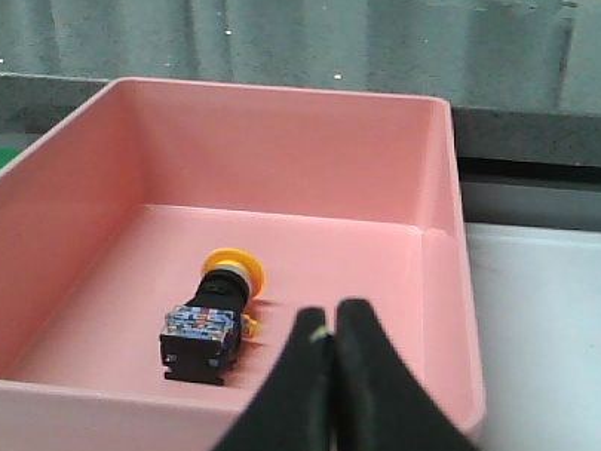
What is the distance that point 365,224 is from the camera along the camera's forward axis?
53.6 cm

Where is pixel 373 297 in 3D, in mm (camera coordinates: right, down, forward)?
(45, 44, 455)

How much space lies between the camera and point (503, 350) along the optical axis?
0.42 metres

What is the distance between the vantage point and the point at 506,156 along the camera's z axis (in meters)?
0.52

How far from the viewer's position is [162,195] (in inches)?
21.76

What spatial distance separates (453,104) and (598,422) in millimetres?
234

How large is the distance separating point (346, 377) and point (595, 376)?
357 millimetres

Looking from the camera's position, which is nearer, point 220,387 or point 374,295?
point 220,387

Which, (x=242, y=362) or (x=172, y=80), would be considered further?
(x=172, y=80)

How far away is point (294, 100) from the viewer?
19.85 inches

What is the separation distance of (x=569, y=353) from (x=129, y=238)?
29.2 centimetres

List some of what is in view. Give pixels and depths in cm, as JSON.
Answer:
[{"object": "button", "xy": [212, 316], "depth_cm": 39.2}]

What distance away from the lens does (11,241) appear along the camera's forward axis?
38.9cm

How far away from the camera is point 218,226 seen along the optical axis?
1.737ft

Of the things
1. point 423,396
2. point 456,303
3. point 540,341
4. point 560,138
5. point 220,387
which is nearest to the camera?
point 423,396

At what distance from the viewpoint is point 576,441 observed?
1.193 ft

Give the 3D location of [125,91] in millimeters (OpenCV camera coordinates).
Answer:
(-124, -95, 518)

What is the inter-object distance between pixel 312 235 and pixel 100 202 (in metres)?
0.15
